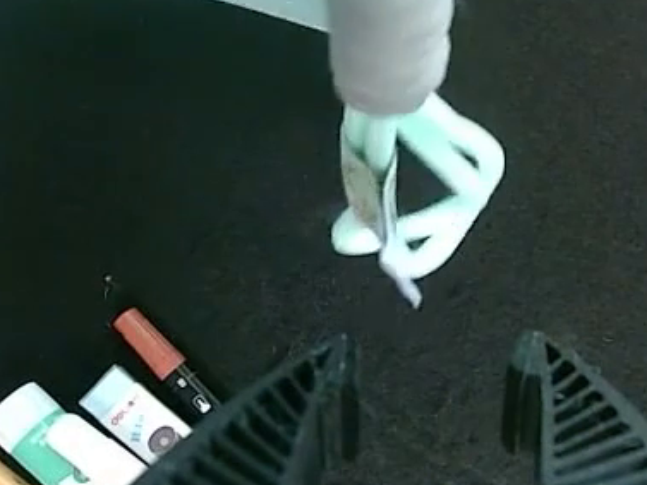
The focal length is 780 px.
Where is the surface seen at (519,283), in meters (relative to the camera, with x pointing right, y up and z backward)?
(0.077, -0.016, -0.301)

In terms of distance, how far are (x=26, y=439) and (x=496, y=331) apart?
168 mm

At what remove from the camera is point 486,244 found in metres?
0.304

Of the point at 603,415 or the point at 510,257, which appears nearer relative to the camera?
the point at 603,415

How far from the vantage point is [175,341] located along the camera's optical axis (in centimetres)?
28.7

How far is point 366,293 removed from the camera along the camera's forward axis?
0.972ft

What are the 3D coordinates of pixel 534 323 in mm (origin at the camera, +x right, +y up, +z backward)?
(82, -31, -297)

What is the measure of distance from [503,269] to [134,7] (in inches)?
7.06

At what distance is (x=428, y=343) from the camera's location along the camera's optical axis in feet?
0.962

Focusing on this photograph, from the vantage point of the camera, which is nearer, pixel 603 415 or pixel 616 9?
pixel 603 415

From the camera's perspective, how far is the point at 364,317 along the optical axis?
29.4cm

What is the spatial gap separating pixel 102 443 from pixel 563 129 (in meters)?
0.213

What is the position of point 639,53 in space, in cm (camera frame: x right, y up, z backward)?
(13.6, 8.2, -32.7)

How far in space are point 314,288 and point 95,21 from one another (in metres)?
0.137

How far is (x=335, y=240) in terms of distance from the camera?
0.298 m

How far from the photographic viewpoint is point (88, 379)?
28.2cm

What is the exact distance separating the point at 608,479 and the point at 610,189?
0.240m

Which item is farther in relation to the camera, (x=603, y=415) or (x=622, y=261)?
(x=622, y=261)

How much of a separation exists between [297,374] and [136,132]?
20.3 centimetres

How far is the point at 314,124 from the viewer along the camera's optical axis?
311 millimetres

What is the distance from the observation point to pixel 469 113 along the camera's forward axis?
1.038 feet
